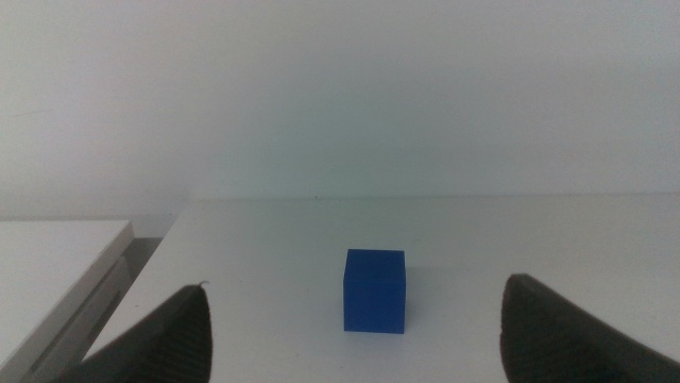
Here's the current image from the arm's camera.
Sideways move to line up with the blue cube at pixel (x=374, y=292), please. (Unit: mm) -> Close to 24 mm to the right.
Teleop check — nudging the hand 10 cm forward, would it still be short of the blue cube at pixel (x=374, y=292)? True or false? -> True
